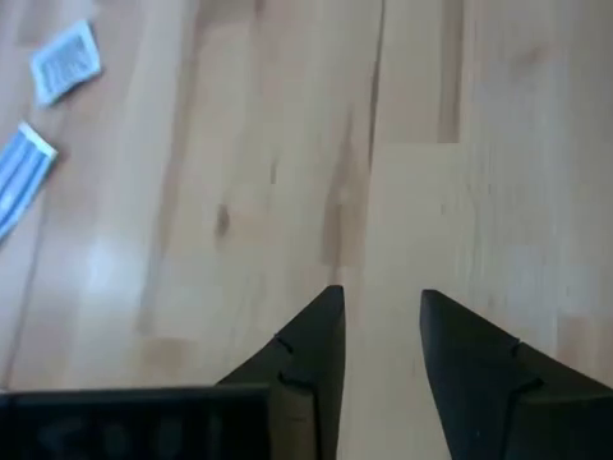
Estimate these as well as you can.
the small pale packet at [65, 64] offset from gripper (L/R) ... left 8.6 inches
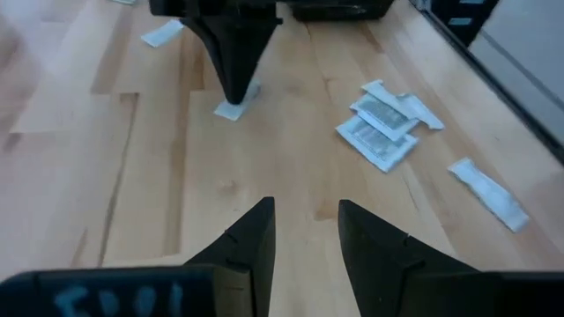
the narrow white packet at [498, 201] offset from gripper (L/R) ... right 6.0 inches
